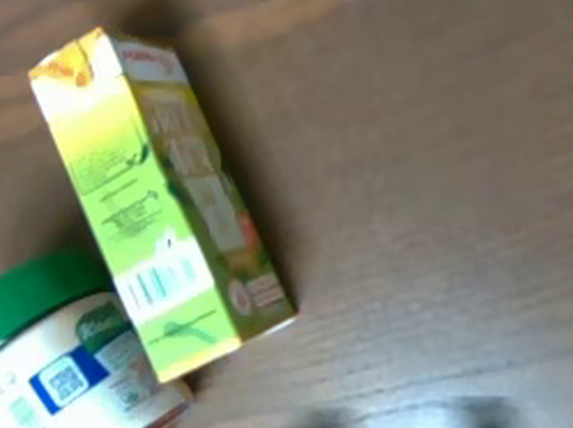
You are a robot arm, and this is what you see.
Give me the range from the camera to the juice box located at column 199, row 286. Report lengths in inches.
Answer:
10.7 in
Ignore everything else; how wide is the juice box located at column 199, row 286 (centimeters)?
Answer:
5.5 cm
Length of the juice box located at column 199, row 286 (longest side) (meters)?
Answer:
0.130 m
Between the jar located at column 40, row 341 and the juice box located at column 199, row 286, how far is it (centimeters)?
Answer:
6.6 cm
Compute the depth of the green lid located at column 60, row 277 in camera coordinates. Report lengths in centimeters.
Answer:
29.3 cm
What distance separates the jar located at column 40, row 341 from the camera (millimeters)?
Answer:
278 mm
